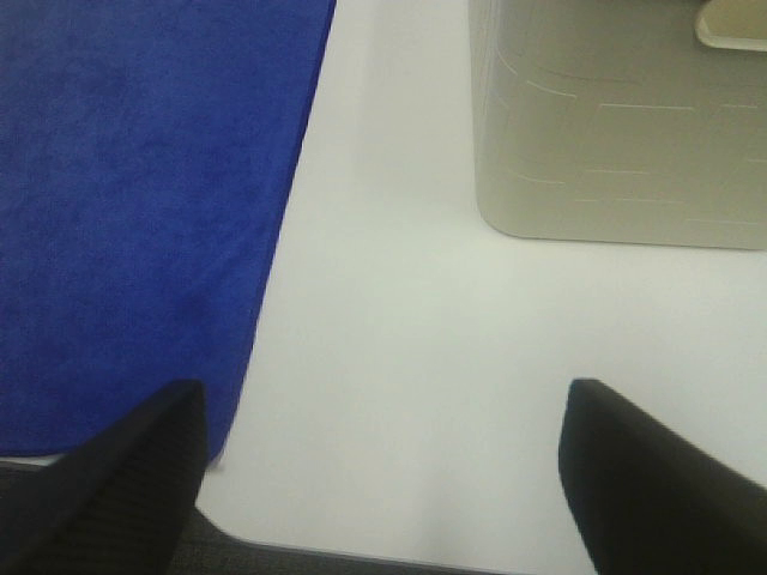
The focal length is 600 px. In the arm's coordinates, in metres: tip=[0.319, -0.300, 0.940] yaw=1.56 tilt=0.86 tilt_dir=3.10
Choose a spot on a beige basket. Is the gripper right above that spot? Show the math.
Beige basket: at (611, 133)
Spot straight below the gripper: (356, 524)
Error right in the image ≈ 0.125 m
Error up in the image ≈ 0.177 m
Image right, in the arm's axes = (cos(yaw), sin(yaw)) = (cos(1.56), sin(1.56)) = (0.011, 1.000)
Image up, in the arm's axes = (-sin(yaw), cos(yaw)) = (-1.000, 0.011)
Move = error right * image right + error up * image up = 0.125 * (0.011, 1.000) + 0.177 * (-1.000, 0.011) = (-0.176, 0.127) m
Target = tip + move = (0.319, -0.300) + (-0.176, 0.127) = (0.143, -0.173) m
Length of the move = sqrt((-0.176)^2 + 0.127^2) = 0.217 m
Lined up (within 0.02 m)? 0.217 >= 0.02, so no
